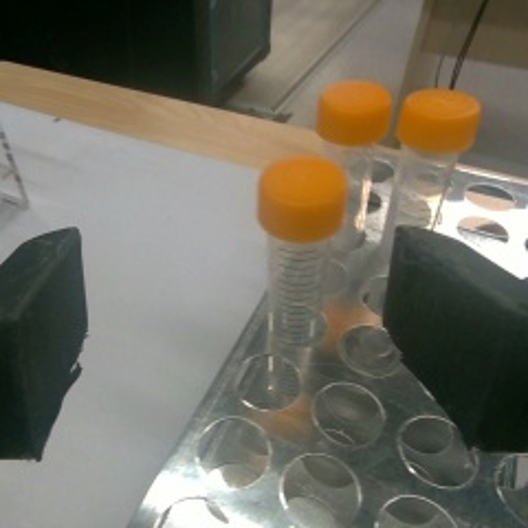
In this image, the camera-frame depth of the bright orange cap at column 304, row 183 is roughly 0.110 meters.
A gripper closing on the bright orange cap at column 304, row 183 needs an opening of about 0.019 meters.
